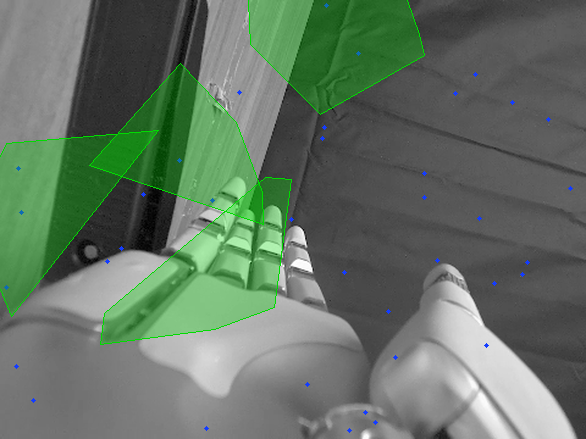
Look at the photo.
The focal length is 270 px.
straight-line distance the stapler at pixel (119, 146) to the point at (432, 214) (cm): 55
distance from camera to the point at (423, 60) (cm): 56
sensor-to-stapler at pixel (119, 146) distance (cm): 13
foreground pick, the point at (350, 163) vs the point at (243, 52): point at (243, 52)
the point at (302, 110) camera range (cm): 56
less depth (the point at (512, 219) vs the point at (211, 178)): point at (211, 178)
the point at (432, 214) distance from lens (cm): 54
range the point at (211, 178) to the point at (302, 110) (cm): 31
